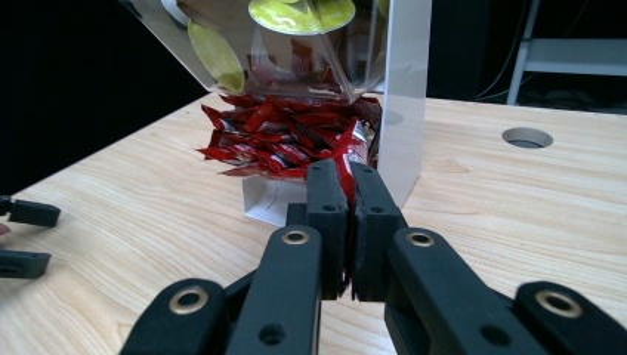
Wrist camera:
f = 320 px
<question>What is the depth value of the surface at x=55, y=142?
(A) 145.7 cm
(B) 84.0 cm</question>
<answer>B</answer>
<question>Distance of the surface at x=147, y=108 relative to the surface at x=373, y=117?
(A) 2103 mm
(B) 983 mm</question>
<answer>B</answer>
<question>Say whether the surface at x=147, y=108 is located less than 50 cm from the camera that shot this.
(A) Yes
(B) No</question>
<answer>B</answer>
